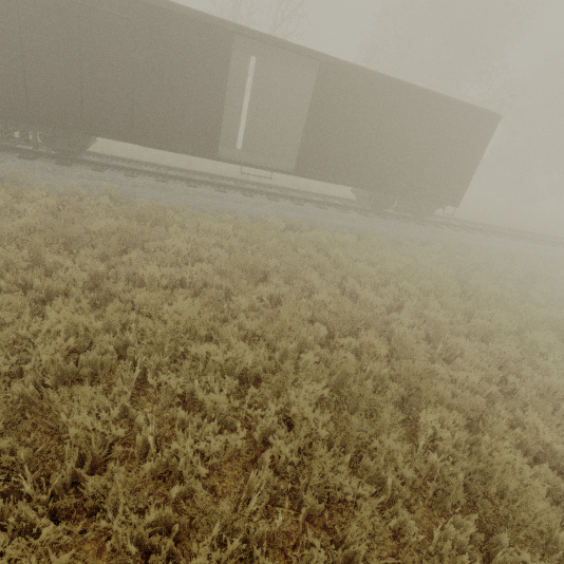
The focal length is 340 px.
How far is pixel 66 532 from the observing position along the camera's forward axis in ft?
8.83

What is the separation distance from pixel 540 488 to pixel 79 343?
5.97 m

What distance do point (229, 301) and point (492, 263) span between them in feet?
39.8

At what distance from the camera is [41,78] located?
9.17 m

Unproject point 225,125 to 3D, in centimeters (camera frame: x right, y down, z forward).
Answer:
(-234, -639, 1408)

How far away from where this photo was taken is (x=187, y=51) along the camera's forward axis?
9824mm

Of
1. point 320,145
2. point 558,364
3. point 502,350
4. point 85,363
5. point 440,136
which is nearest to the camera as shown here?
point 85,363

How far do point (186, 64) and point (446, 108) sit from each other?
9.26m

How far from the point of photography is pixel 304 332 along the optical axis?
230 inches

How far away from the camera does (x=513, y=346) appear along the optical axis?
6717 mm

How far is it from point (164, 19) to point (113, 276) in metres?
7.56

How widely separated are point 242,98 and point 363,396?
42.6 feet

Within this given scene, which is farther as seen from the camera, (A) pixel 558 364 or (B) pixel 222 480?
(A) pixel 558 364

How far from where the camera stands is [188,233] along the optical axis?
872 cm

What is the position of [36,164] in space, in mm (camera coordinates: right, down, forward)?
(-7474, -3560, 10266)

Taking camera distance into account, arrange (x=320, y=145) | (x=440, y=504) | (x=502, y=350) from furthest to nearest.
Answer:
(x=320, y=145) > (x=502, y=350) > (x=440, y=504)

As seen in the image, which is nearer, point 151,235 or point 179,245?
point 179,245

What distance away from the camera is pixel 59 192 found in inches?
375

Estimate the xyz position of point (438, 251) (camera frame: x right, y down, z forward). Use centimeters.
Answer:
(640, -121, 1407)

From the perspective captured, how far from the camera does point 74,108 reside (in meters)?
9.67

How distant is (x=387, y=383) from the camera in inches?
214

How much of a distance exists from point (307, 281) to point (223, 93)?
6687 mm

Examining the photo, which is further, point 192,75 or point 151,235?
point 192,75
